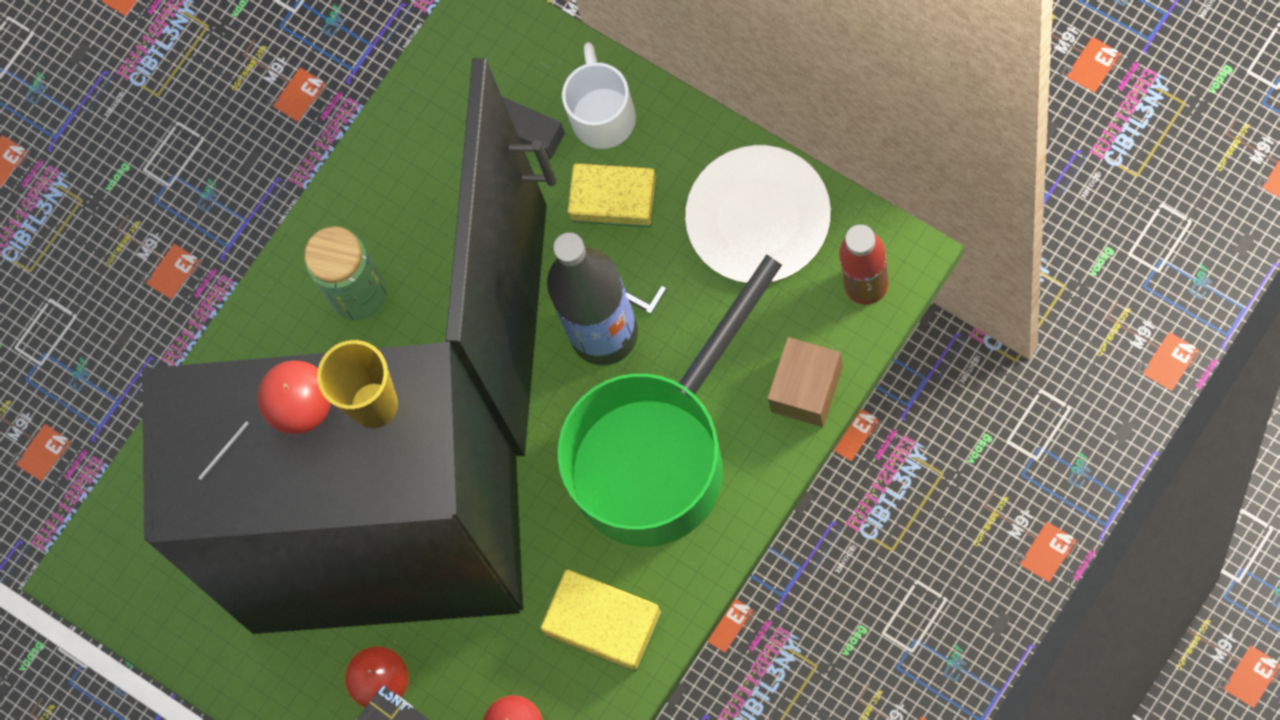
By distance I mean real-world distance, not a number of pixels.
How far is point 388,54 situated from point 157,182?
374 millimetres

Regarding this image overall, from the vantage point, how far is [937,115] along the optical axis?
3589 mm

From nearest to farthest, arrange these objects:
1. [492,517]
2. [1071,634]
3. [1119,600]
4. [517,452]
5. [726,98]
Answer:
[1071,634] → [1119,600] → [492,517] → [517,452] → [726,98]

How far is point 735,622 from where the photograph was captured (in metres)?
4.219

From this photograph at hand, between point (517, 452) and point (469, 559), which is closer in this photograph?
point (469, 559)

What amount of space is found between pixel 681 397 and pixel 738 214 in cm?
23.6

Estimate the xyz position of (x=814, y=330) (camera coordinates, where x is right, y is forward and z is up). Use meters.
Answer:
(0.191, 3.462, 0.032)

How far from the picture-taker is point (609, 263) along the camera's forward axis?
3300 millimetres

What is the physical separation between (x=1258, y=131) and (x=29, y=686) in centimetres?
183.7

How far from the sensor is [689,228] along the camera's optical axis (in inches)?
137.60

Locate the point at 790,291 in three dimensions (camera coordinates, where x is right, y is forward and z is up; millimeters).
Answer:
(165, 3477, 75)

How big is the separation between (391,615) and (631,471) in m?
0.302

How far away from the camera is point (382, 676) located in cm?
334.3

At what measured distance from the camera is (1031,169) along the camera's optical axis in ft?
11.675

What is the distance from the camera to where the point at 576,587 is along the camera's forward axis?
337.1 centimetres

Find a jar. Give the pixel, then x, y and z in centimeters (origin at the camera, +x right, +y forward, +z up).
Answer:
(345,273), at (-31.4, 338.3, 9.2)

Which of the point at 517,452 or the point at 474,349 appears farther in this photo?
the point at 517,452

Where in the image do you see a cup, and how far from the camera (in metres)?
(358, 383), 3.014 metres

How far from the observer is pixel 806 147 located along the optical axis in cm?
401.9
